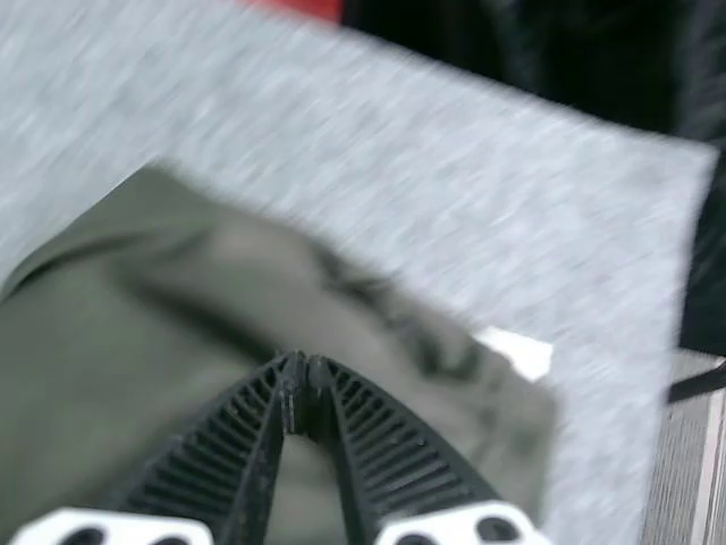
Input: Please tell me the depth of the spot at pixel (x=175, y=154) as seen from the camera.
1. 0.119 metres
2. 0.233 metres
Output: 2. 0.233 metres
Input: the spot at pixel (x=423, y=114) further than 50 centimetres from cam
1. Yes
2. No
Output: 2. No
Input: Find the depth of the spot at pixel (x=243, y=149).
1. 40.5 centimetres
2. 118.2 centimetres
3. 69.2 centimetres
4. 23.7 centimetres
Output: 4. 23.7 centimetres
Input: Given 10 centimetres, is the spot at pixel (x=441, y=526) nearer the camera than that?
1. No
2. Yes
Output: 2. Yes
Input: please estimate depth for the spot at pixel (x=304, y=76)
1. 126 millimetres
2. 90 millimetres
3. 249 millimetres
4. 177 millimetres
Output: 3. 249 millimetres
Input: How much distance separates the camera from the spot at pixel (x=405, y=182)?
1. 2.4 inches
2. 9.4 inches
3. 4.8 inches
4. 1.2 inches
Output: 2. 9.4 inches
